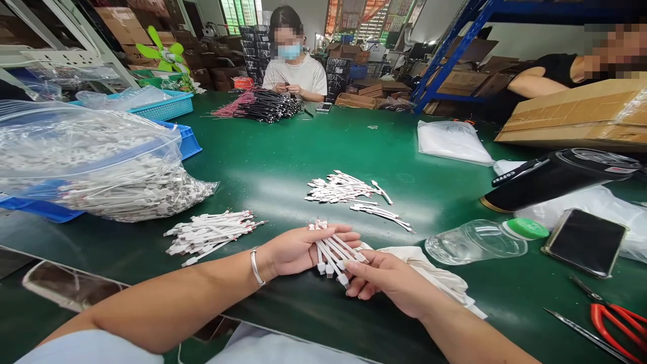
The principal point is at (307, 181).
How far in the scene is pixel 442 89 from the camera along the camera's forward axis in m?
1.594

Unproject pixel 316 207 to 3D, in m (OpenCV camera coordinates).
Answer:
(0.021, 0.079, 0.373)

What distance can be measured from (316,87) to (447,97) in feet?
5.014

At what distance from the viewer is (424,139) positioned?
0.649 m

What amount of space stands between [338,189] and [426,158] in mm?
412

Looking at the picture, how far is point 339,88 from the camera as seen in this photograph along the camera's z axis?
2.149m

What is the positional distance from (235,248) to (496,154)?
100.9cm

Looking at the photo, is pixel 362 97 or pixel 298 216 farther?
pixel 362 97

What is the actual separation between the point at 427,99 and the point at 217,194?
240.2 cm

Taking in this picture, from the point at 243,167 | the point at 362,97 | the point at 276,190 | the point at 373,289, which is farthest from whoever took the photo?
the point at 362,97

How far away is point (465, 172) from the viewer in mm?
523

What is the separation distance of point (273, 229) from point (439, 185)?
0.481 metres

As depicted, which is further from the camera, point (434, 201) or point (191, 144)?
point (191, 144)

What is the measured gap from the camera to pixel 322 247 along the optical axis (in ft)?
0.798

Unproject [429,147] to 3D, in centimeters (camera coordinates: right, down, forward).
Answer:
(46.0, -16.9, 60.4)

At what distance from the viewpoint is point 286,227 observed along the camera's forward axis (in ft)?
1.065

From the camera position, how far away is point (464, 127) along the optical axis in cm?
68.4

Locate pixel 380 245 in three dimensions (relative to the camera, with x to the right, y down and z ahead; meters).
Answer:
(0.139, 0.161, 0.305)

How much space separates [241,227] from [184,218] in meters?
0.130

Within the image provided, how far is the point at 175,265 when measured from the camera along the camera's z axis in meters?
0.258

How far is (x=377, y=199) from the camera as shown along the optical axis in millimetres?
400

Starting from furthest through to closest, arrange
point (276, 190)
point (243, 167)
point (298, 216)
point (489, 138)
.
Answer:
point (489, 138) → point (243, 167) → point (276, 190) → point (298, 216)

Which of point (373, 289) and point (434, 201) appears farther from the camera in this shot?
point (434, 201)
